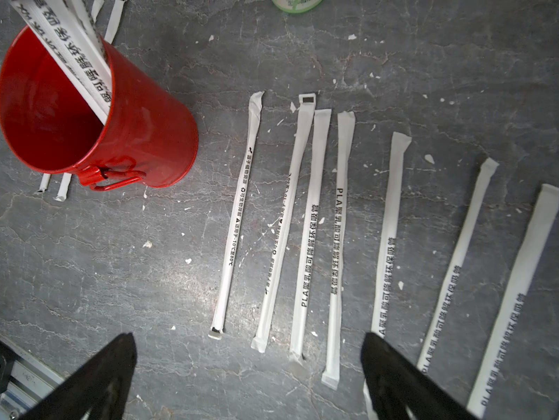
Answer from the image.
The range from the camera to point <462, 196> is 21.8 cm.
Relative to the camera, point <154, 188> sits at a depth of 24.5 cm.
Point <195, 20> is at a depth of 23.9 cm.
The vector from point <235, 133> to point <240, 270> has a length of 13.0 cm.
Seen from the camera, point <473, 314> lies at a depth of 21.8 cm.
From where the picture was taken, point <240, 270> is about 23.7 cm away.
Point <522, 181> has a depth from the camera of 21.4 cm.
